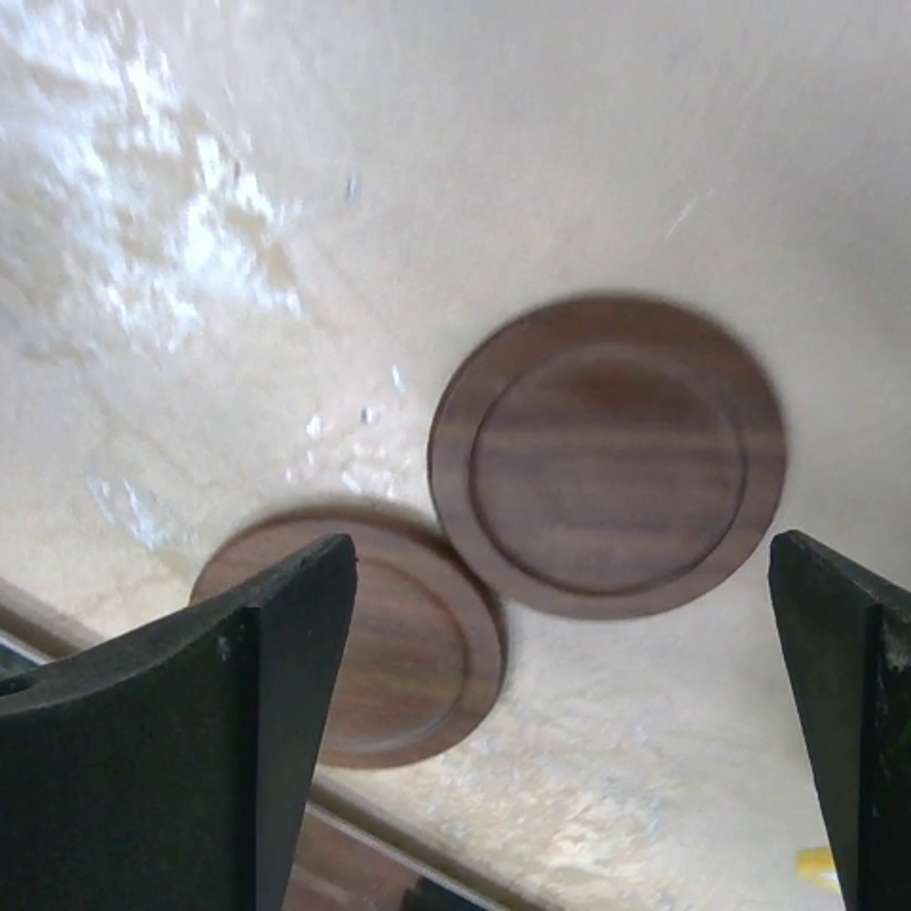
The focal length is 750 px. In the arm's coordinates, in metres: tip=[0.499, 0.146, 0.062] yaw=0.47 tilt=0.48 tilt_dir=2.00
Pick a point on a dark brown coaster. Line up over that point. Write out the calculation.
Dark brown coaster: pixel (606, 446)
Where the gripper would land: (559, 461)
Error right in the picture ≈ 0.012 m
Error up in the picture ≈ 0.004 m
Picture right, in the arm's axes = (cos(yaw), sin(yaw)) = (cos(0.47), sin(0.47)) = (0.892, 0.453)
Picture up, in the arm's axes = (-sin(yaw), cos(yaw)) = (-0.453, 0.892)
Move = error right × picture right + error up × picture up = 0.012 × (0.892, 0.453) + 0.004 × (-0.453, 0.892) = (0.009, 0.009) m
New position = tip + move = (0.499, 0.146) + (0.009, 0.009) = (0.508, 0.155) m
Length of the move = √(0.009² + 0.009²) = 0.013 m
Lined up already (within 0.02 m)? 0.013 < 0.02, so yes
